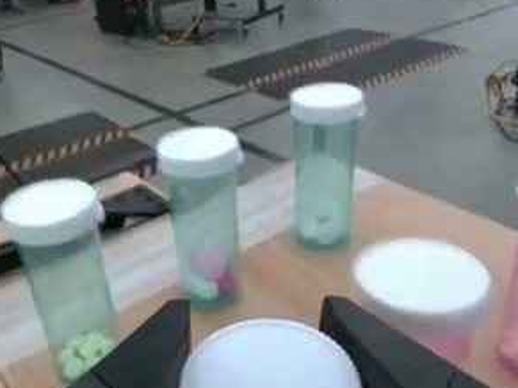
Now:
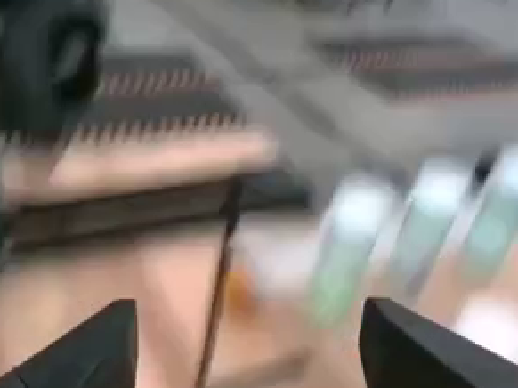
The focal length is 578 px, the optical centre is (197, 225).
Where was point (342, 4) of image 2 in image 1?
[237, 32]
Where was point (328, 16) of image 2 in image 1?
[226, 47]
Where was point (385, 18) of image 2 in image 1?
[281, 35]
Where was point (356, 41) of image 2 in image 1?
[258, 62]
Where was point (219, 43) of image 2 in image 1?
[126, 98]
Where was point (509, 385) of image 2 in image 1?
on the gripper
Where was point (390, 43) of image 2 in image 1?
[291, 56]
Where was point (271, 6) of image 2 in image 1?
[169, 51]
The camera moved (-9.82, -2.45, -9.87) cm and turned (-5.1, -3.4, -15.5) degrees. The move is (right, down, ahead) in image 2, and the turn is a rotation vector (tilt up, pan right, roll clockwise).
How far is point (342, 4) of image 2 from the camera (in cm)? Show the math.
Match in image 1: (237, 32)
Lens distortion: small
Without the rotation = (237, 32) rotated by (5.1, 3.4, 15.5) degrees = (333, -5)
Disparity in x = 333 - 342 = -9 px, too small to triangulate
Depth ≈ 435.3 cm
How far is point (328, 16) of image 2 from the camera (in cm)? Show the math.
Match in image 1: (226, 47)
Lens distortion: small
Without the rotation = (226, 47) rotated by (5.1, 3.4, 15.5) degrees = (317, 8)
Disparity in x = 317 - 328 = -11 px
Pixels from centre = 317 - 197 = 120 px
Depth = (focal length · move right - pixels from centre · move ahead) / disparity = (578 · (-9.82) - 120 · (-9.87)) / (-11) = (-5675.96 - (-1184.4)) / (-11) = -4491.56 / (-11) = 408.3 cm
